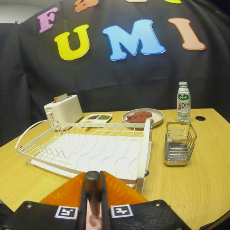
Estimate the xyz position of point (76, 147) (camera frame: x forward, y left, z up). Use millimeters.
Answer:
(424, 136, -134)

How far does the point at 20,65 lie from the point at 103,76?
0.839m

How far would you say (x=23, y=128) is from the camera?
0.947 metres

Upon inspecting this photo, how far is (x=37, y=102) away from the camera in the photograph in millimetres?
1015

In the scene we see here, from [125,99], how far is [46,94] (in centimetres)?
66.1

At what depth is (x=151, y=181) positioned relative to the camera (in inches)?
9.62

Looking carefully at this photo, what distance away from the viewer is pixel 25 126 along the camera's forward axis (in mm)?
967

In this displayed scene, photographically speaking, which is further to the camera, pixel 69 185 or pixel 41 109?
pixel 41 109

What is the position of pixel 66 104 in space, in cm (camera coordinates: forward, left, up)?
(63.1, 25.2, 6.4)

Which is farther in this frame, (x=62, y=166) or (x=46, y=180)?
(x=46, y=180)

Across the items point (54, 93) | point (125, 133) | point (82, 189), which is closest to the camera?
point (82, 189)

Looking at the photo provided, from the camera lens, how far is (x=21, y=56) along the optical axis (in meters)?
0.872

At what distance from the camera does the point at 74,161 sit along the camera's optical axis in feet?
1.118

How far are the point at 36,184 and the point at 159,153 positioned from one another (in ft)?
1.192

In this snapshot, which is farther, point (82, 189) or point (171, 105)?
point (171, 105)

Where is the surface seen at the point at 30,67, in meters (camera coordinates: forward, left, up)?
(0.911, 0.749, 0.531)

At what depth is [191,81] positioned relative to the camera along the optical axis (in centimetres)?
66.1

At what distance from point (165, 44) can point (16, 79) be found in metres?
1.217

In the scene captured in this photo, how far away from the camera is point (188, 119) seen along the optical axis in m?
0.496

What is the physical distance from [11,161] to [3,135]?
642 mm

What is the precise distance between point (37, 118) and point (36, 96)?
265 millimetres

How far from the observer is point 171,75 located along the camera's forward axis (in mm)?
688

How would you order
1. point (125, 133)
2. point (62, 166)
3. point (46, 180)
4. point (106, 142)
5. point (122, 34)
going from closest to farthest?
1. point (62, 166)
2. point (46, 180)
3. point (106, 142)
4. point (125, 133)
5. point (122, 34)
